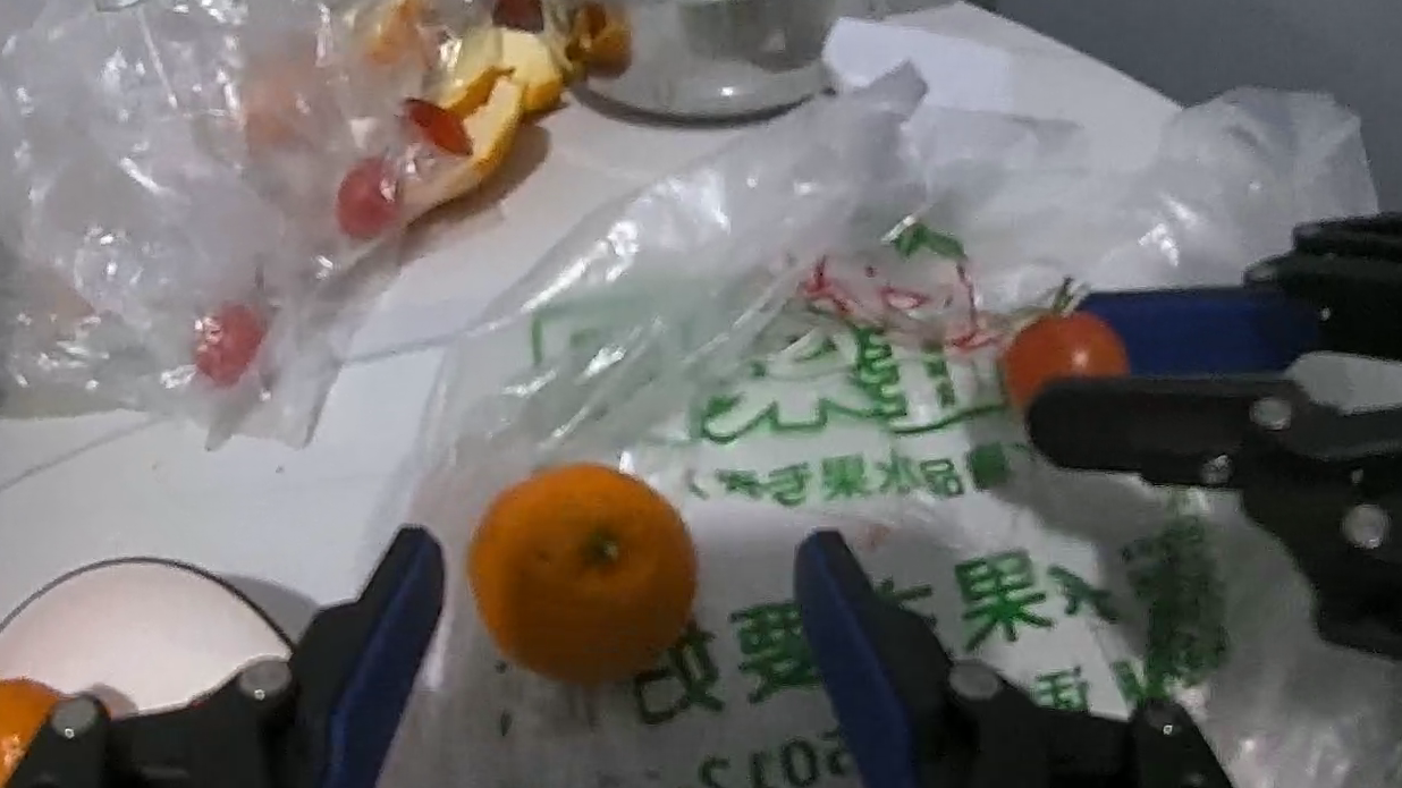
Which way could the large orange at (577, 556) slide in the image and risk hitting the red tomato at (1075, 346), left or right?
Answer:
right
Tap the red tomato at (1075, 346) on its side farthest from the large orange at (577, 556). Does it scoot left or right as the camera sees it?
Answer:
left
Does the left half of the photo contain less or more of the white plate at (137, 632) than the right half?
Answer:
more
